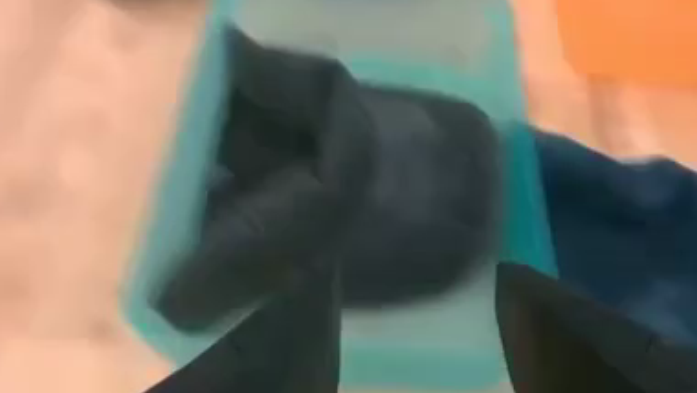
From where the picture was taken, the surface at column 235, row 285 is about 29 centimeters away.
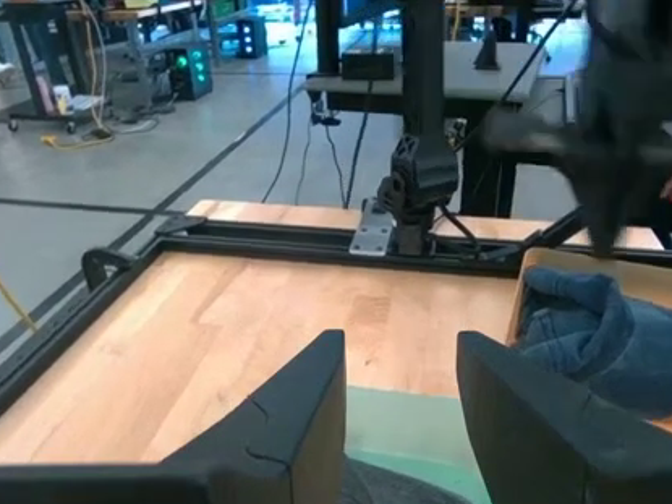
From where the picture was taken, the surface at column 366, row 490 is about 35 centimeters away.
